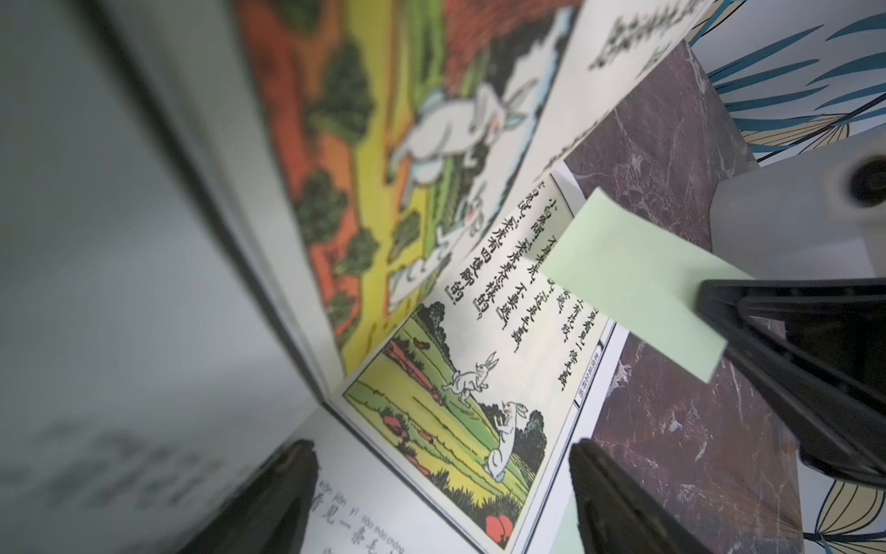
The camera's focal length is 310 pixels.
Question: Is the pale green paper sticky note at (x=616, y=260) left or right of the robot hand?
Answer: That's right.

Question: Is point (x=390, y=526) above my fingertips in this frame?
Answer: No.

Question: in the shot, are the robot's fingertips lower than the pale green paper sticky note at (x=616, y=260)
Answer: Yes.

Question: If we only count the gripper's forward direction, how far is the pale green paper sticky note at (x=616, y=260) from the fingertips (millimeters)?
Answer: Approximately 82mm.

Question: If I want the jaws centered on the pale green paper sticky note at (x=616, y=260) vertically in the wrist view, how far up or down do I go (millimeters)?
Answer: Shift 23mm up to line up.

